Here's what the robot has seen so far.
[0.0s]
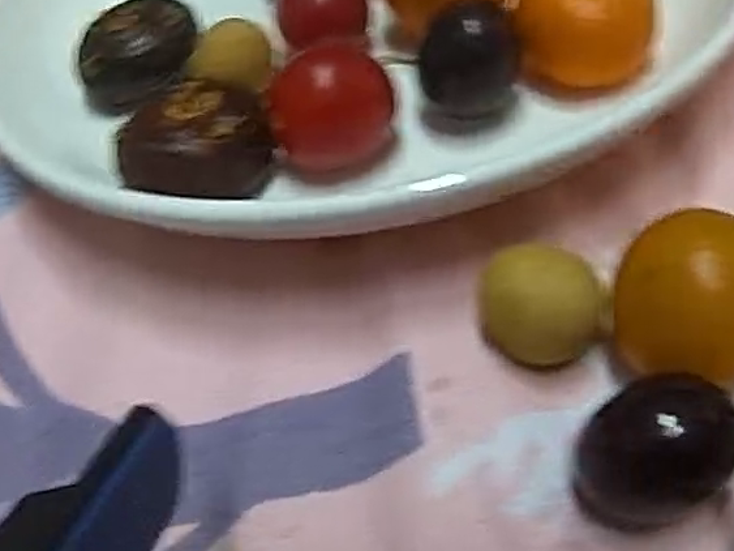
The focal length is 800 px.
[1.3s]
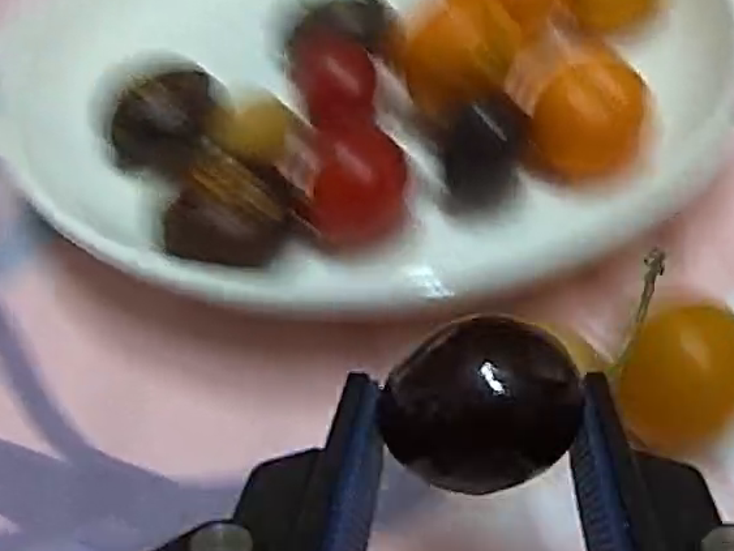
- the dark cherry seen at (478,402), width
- 29 mm
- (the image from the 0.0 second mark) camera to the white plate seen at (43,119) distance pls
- 209 mm
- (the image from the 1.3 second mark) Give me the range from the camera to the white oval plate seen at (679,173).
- 200 mm
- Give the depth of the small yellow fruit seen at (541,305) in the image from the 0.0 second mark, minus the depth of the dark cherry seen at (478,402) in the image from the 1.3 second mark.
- 43 mm
